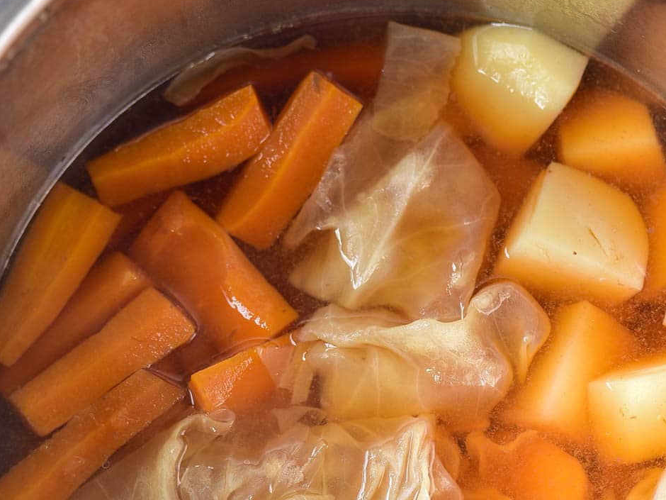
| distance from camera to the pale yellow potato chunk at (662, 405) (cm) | 42 |
